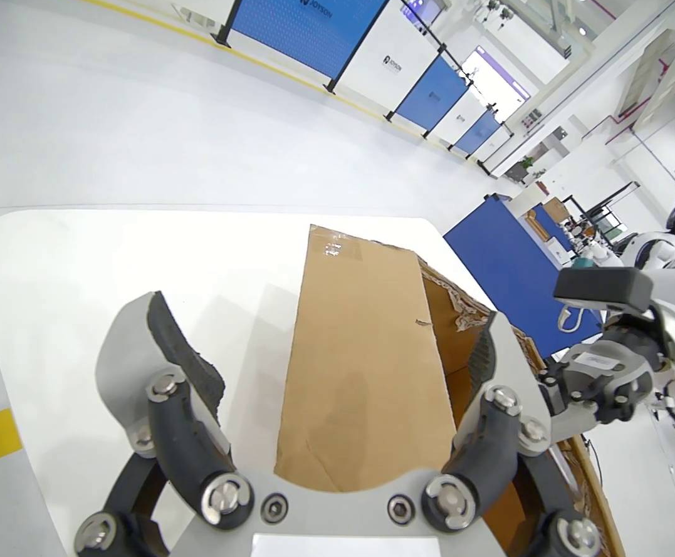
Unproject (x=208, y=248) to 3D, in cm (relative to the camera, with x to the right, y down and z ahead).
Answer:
(-15.9, -3.7, 36.9)

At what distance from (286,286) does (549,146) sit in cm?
803.5

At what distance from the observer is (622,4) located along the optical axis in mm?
4273

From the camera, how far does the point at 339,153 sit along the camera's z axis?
8.710 ft

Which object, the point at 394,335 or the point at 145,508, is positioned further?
the point at 394,335

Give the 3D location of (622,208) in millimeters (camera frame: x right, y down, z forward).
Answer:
(5360, -1341, 5479)

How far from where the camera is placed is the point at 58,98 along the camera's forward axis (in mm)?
1164

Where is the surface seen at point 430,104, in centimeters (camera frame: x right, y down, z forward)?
(139.2, -259.8, 458.2)

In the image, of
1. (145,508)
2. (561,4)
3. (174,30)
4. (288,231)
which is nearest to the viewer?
(145,508)

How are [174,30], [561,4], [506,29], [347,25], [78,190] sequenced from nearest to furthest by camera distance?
[78,190] → [174,30] → [347,25] → [561,4] → [506,29]

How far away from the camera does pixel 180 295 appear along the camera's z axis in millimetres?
310

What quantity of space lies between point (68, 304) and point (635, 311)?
1.529ft

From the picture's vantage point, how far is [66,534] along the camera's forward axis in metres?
0.16

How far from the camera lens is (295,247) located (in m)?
0.47

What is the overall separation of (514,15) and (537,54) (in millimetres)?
799

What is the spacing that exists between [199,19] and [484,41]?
5598 millimetres

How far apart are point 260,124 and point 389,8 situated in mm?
2136

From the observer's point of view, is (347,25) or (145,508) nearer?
(145,508)

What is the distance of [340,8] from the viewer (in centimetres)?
275.4

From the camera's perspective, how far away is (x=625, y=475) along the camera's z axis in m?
2.48

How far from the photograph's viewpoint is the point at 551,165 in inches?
251.33

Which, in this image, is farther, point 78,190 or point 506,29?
point 506,29

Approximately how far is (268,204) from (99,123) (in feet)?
2.58
